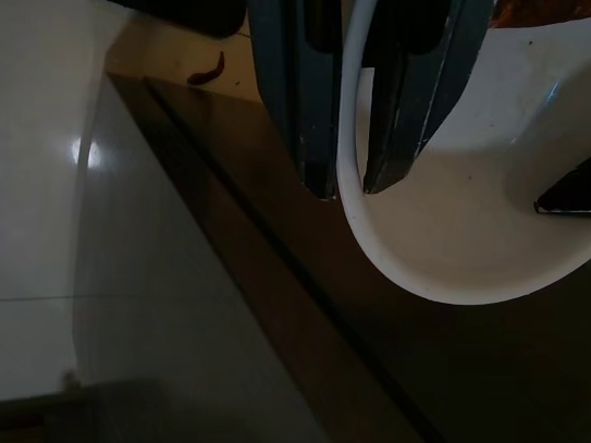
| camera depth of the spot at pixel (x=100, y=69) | 672 mm. |
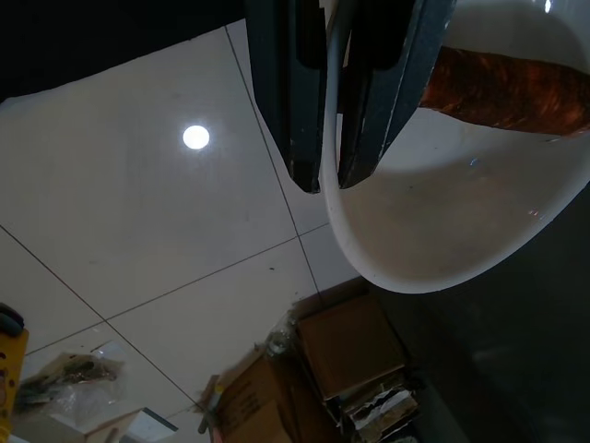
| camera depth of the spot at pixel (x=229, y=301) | 984 mm. |
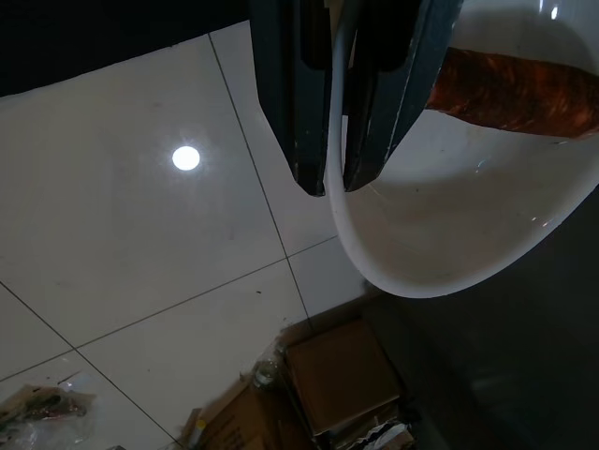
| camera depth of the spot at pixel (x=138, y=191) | 699 mm. |
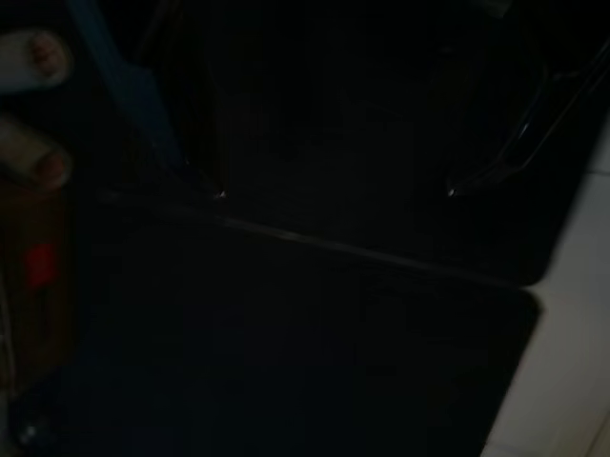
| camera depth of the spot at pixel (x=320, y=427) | 845 mm. |
